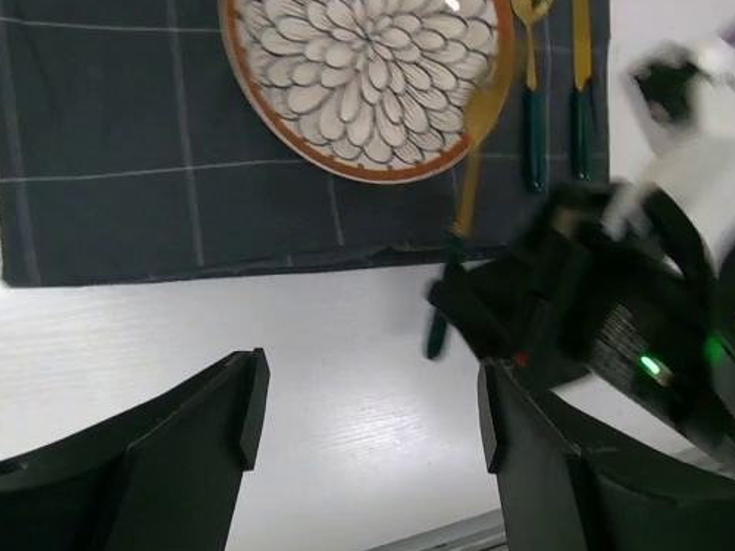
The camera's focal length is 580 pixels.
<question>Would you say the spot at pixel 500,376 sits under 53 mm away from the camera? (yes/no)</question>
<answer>No.</answer>
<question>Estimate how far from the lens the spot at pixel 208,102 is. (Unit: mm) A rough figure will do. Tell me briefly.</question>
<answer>Close to 383 mm.</answer>
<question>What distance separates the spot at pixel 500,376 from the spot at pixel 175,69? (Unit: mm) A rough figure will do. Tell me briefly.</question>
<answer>Straight line: 328 mm.</answer>
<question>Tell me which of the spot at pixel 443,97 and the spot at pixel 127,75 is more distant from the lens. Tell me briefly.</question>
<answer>The spot at pixel 443,97 is further away.</answer>
